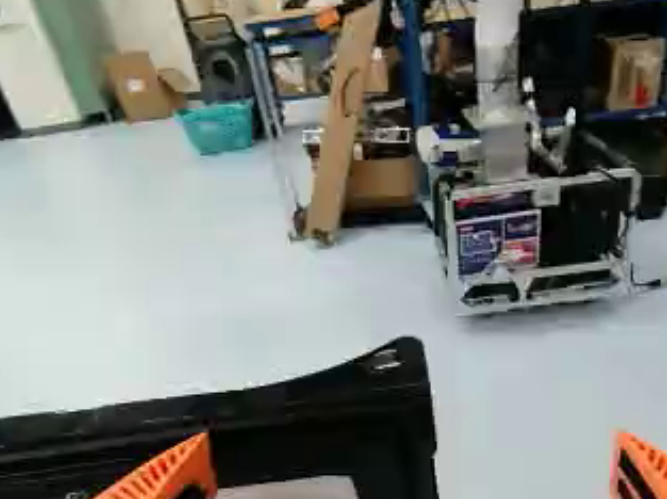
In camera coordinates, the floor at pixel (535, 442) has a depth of 1.11 metres.
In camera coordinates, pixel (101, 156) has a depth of 5.06 metres.
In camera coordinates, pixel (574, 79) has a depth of 2.14 metres.
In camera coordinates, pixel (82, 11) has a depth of 6.08 metres.
